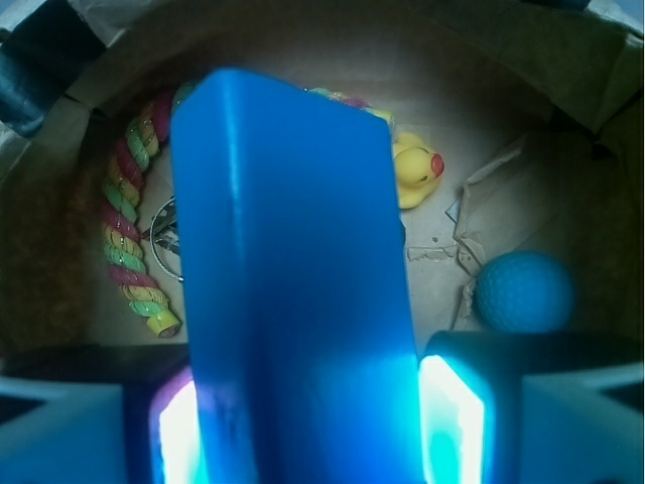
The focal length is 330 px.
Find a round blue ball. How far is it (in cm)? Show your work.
Position in the image: (525, 291)
Edges: (475, 292), (572, 292)
Apparent size = 572 - 475 = 97 px
Physical size ≈ 4.0 cm
Depth = focal length × physical size / apparent size = 330 × 4.0 / 97 = 13.6 cm
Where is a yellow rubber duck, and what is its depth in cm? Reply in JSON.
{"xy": [414, 170], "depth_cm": 14.1}
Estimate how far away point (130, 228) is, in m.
0.17
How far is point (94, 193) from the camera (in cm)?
17.1
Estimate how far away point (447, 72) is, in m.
0.15
